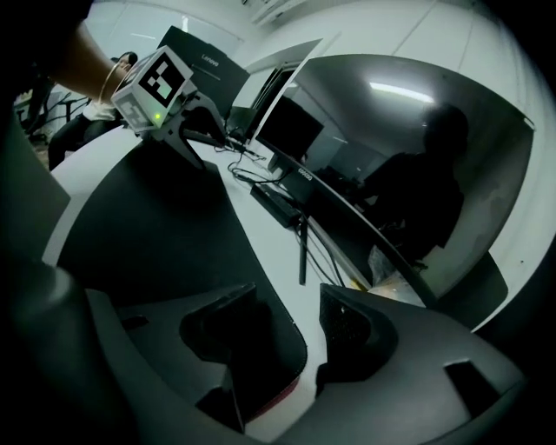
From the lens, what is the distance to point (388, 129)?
151mm

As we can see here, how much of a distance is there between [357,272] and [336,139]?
0.282 metres

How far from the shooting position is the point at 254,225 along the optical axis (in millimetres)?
231

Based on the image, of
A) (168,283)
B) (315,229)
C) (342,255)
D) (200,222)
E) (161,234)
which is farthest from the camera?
(315,229)

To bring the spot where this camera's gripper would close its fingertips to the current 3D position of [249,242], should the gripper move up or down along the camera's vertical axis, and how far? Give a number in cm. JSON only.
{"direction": "up", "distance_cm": 2.1}

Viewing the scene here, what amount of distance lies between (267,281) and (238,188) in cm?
23.3

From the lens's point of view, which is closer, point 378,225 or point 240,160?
point 378,225

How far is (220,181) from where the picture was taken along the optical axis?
0.914 feet

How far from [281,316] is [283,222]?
0.599 ft

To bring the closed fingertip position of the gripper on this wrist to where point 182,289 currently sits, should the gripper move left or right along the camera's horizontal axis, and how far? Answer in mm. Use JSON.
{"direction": "left", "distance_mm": 87}

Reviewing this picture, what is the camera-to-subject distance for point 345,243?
289mm

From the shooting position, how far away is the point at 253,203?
28.8 cm

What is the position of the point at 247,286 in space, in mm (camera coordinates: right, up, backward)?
(-26, -47, -86)

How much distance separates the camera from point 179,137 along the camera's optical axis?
0.498 feet

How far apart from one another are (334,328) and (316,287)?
128 millimetres

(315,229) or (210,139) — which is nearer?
(315,229)

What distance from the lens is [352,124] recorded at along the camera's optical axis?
0.642ft

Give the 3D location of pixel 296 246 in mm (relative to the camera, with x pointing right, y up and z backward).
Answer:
(25, -49, -251)

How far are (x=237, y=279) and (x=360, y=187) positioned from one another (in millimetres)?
216

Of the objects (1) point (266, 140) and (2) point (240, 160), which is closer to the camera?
(1) point (266, 140)

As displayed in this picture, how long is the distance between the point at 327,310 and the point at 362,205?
0.162 metres

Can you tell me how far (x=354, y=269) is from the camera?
0.874 ft

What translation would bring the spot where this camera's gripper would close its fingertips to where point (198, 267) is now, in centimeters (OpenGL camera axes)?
(-8.4, 0.4, -1.5)

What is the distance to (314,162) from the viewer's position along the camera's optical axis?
25.2 centimetres

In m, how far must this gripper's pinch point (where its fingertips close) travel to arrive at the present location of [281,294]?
0.061

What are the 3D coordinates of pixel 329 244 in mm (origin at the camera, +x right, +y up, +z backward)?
(110, -57, -304)

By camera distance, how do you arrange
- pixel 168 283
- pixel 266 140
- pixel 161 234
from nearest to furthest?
pixel 168 283 → pixel 161 234 → pixel 266 140
